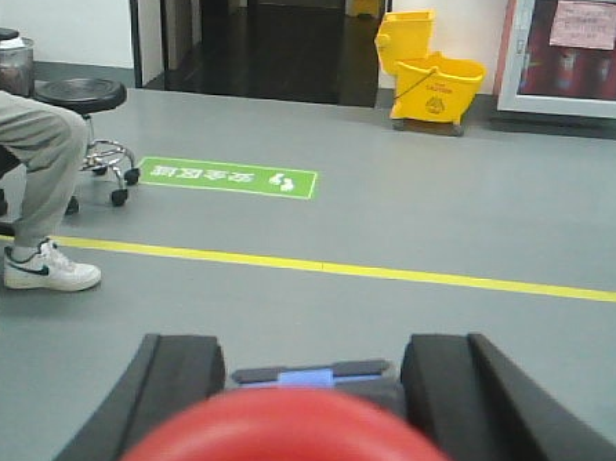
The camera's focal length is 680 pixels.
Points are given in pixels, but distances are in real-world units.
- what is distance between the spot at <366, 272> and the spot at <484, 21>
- 1793 millimeters.
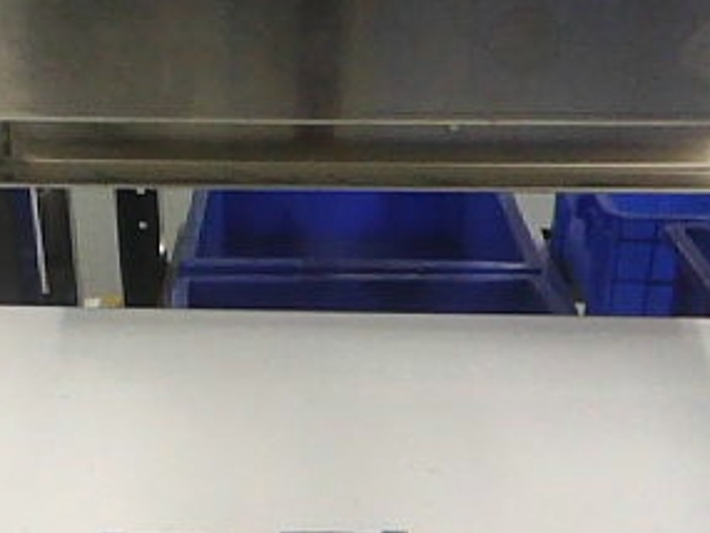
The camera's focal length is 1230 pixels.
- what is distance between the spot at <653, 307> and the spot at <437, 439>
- 824 millimeters.
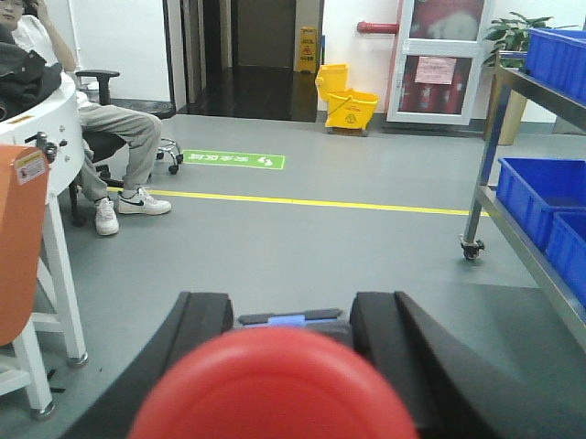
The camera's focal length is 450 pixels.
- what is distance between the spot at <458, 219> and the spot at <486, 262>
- 423 millimeters.
